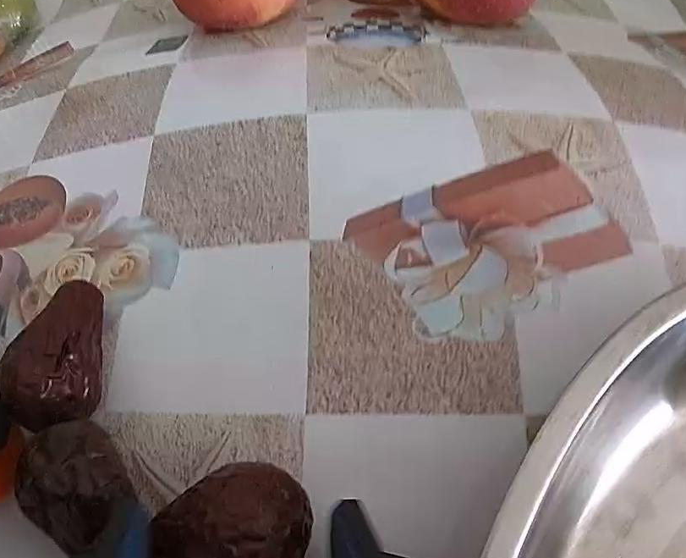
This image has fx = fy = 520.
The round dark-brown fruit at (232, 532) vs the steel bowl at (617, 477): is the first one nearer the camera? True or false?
true
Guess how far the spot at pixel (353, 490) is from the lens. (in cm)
13.5
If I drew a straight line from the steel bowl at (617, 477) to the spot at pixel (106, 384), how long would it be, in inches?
6.5
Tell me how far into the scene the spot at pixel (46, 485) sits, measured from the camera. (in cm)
10.4
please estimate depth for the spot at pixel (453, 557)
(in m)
0.124
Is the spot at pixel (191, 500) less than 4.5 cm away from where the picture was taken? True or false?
false
